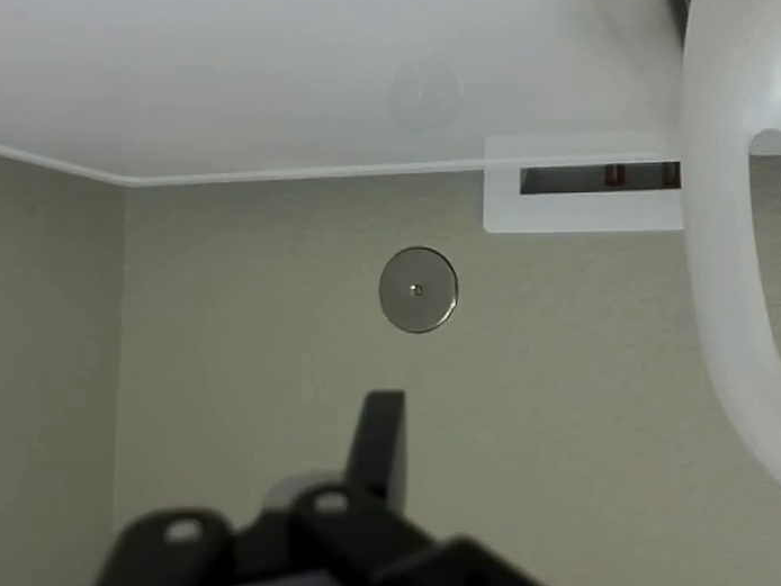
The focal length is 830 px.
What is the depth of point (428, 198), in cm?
92.8
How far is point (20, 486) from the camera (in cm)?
95.2
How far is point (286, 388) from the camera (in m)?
1.002
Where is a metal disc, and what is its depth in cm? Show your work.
Location: (415, 282)
Endpoints: (418, 248), (418, 332)
Size in the image = 332 - 248 = 84 px
Real size: about 9.6 cm
Distance = focal length * real size / size in the image = 830 * 9.6 / 84 = 94.9 cm
